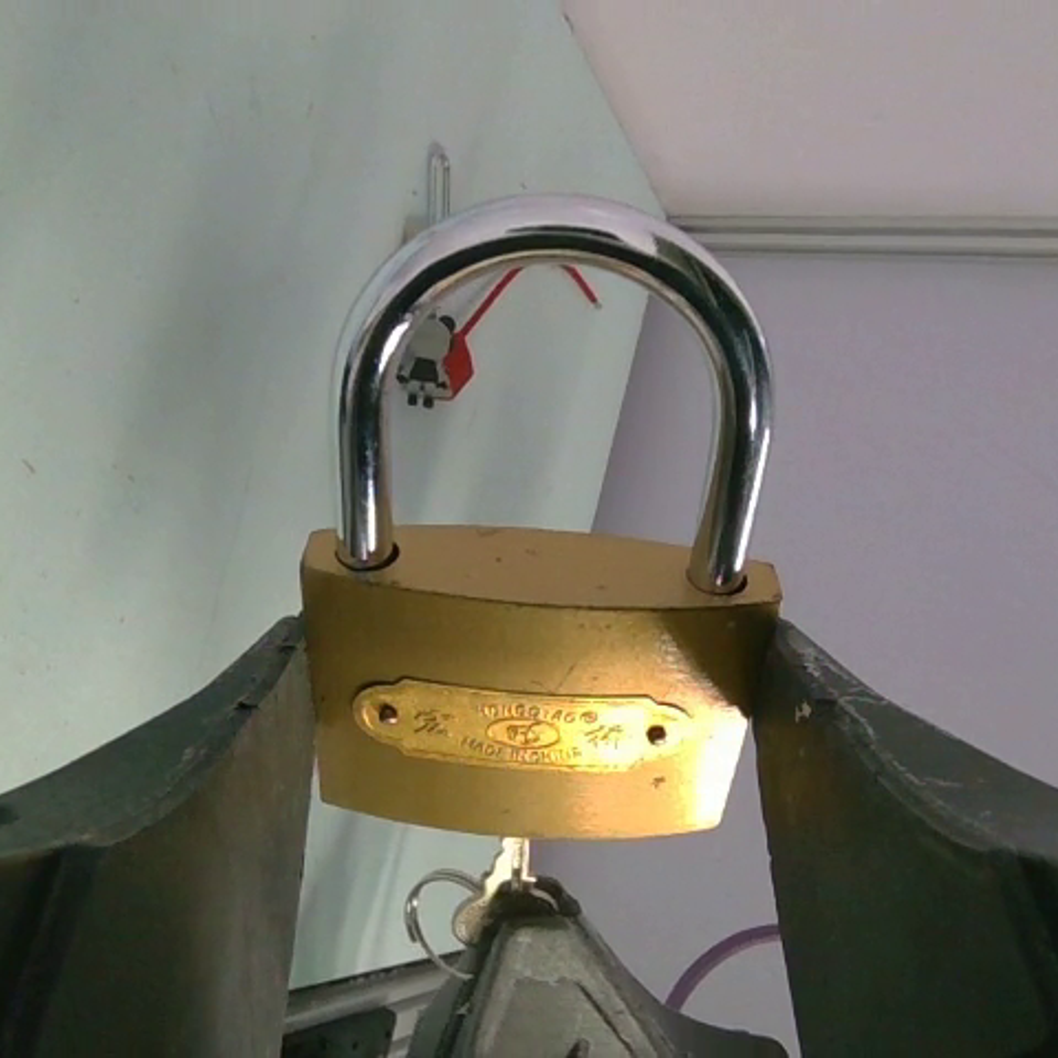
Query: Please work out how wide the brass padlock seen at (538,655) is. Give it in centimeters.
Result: 5.4
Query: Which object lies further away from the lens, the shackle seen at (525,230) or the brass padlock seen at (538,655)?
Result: brass padlock
